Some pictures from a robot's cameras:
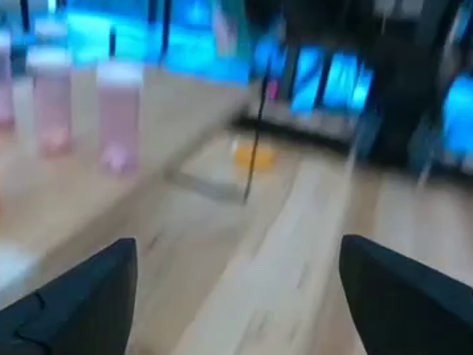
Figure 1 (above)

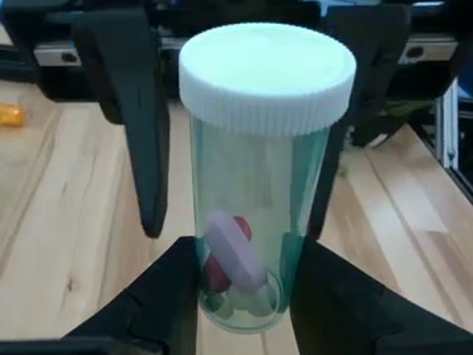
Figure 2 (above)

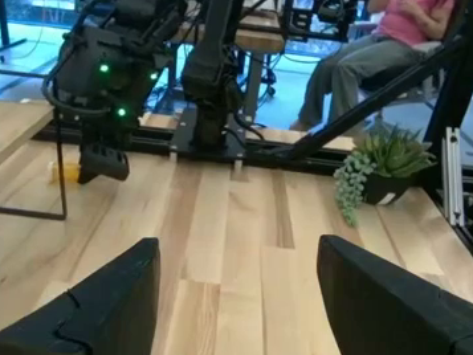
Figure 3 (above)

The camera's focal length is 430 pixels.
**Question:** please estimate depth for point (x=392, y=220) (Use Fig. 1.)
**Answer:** about 561 mm

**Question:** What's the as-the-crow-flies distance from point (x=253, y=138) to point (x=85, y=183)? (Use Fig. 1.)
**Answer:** about 517 mm

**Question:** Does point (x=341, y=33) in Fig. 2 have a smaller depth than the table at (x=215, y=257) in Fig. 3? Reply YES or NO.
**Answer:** YES

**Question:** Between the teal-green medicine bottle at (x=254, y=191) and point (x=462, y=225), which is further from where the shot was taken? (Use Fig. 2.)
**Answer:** point (x=462, y=225)

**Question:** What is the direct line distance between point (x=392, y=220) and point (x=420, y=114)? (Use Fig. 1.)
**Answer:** about 186 mm

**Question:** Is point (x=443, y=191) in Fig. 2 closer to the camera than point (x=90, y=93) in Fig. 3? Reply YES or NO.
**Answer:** NO

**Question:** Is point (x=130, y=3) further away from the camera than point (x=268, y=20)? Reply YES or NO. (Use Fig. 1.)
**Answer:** YES

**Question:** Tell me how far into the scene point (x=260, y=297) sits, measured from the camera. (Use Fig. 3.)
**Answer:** about 456 mm

